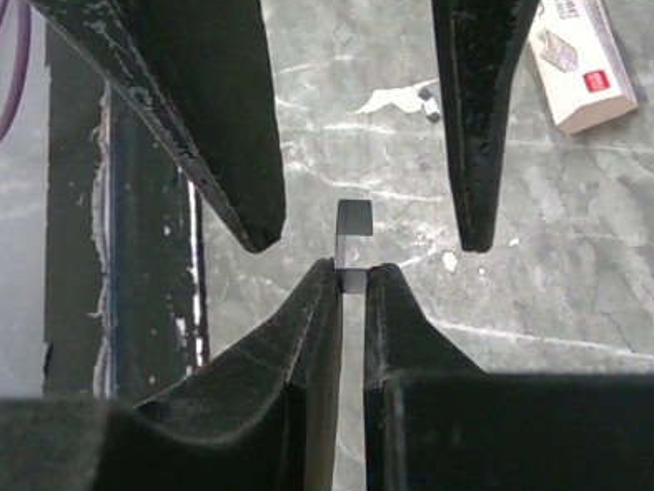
pixel [481, 85] camera distance (mm) = 90
pixel [601, 220]-pixel [448, 425] closer to camera = pixel [448, 425]
pixel [435, 178] distance from viewpoint (mm) = 312
pixel [9, 371] / pixel [448, 425] distance (mm) = 460
camera depth of pixel [571, 245] (mm) = 273
distance between pixel [435, 178] and pixel [481, 85] (mm) = 225
pixel [9, 371] z distance from camera (mm) = 446
pixel [47, 119] distance from lens (mm) = 481
